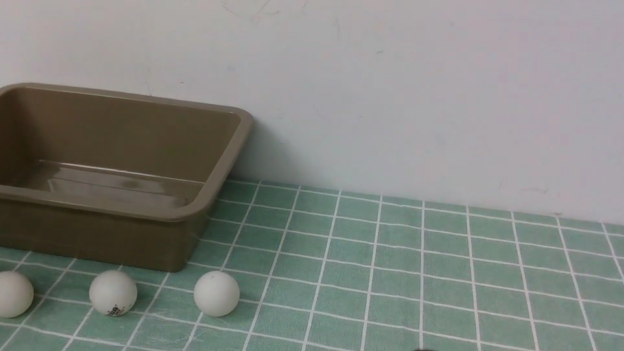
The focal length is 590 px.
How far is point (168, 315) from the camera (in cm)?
52.4
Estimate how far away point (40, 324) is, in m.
0.514
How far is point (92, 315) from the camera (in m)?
0.524
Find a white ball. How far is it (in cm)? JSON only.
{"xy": [111, 293], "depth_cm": 50.2}
